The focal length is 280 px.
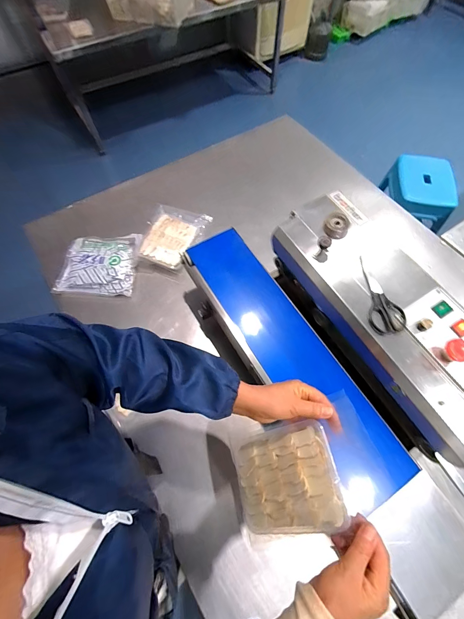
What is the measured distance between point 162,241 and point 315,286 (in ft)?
1.568

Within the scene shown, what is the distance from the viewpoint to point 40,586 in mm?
198

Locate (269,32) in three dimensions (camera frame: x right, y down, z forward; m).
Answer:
(0.262, -1.935, 1.997)

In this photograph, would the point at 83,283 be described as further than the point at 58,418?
Yes

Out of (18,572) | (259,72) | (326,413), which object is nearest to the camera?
(18,572)

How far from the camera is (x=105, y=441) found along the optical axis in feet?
1.009

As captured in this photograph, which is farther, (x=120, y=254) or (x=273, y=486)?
(x=120, y=254)

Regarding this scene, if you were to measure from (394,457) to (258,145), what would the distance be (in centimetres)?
95.4

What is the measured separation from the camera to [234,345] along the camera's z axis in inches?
23.83

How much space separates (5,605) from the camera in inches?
7.04

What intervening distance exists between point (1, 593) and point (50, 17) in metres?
2.418

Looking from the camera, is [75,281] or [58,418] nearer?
[58,418]

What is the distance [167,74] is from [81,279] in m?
2.170

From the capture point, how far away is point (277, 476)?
1.353ft

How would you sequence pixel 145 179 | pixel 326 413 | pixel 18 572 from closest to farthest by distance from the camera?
pixel 18 572
pixel 326 413
pixel 145 179

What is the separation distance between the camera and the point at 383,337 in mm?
472

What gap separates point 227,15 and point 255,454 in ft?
8.156

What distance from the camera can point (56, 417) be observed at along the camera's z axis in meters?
0.265

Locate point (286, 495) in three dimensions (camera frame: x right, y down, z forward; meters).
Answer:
(0.078, 0.268, 0.396)

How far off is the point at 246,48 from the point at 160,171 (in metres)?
1.954

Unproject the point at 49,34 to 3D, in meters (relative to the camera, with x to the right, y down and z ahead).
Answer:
(-1.157, -1.736, 1.833)

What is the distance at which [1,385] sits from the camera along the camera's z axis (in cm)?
22.9

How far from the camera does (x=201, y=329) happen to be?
0.747 meters
